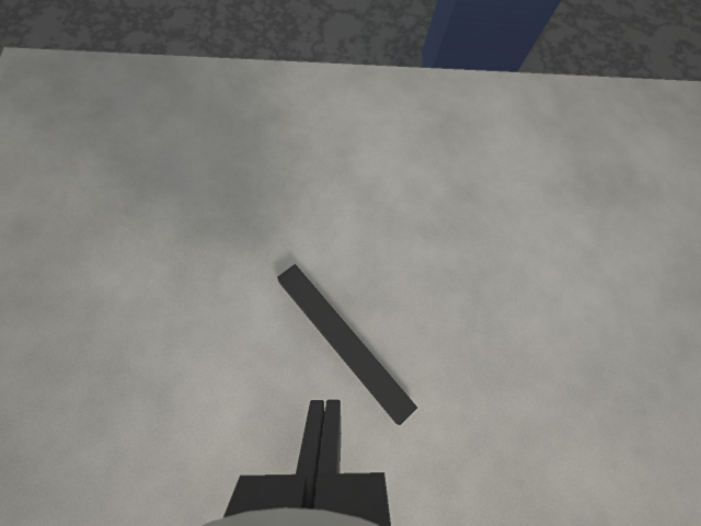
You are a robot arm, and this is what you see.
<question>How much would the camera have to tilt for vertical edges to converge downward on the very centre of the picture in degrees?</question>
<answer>21 degrees</answer>
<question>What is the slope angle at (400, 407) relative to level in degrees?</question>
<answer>0 degrees</answer>
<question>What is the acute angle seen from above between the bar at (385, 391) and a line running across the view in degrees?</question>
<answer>49 degrees</answer>
